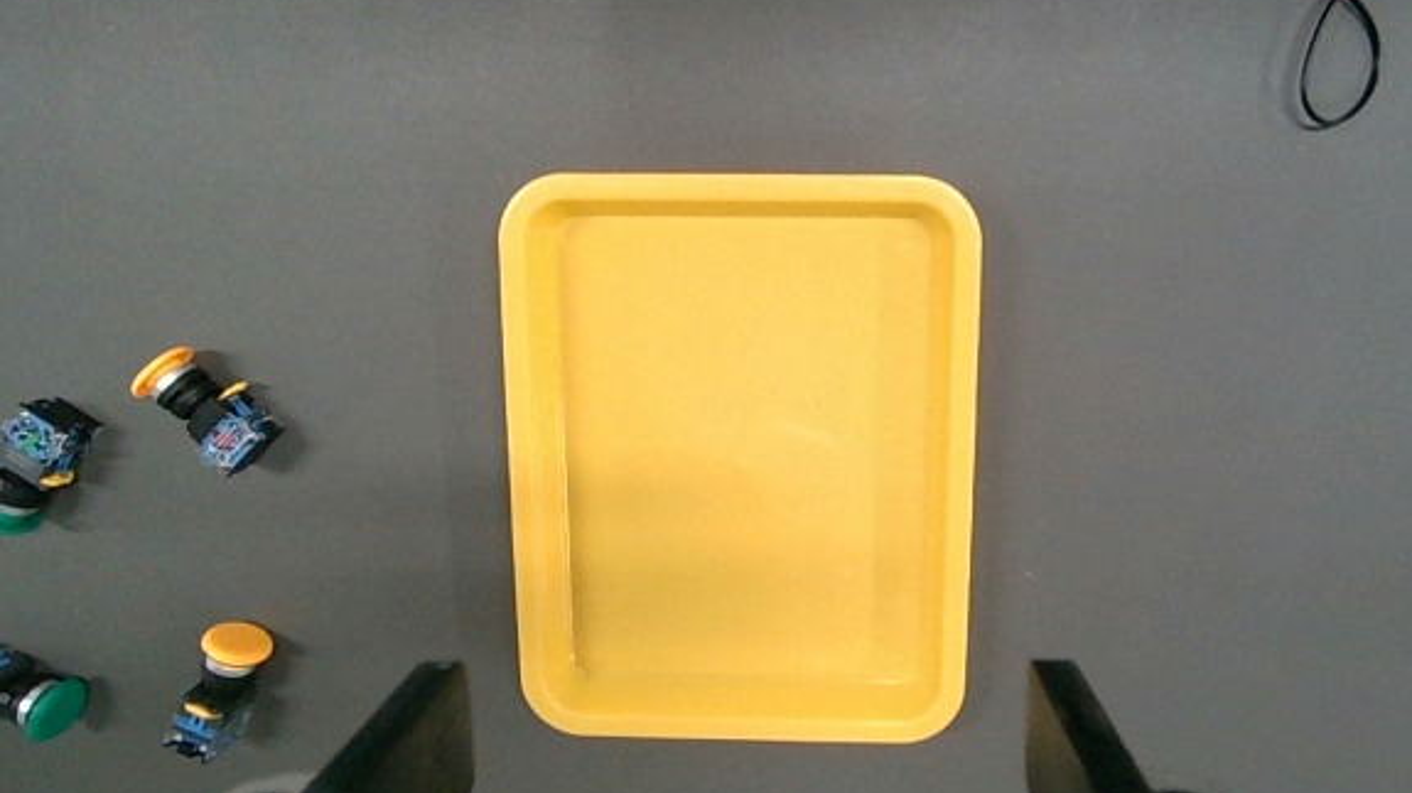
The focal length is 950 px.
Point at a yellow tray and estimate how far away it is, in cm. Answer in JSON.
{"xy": [740, 354], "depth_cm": 55.9}
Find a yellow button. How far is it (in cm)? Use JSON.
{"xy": [236, 644], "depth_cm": 58.7}
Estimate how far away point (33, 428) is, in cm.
55.9
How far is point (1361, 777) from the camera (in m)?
0.587
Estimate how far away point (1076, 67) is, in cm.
52.5
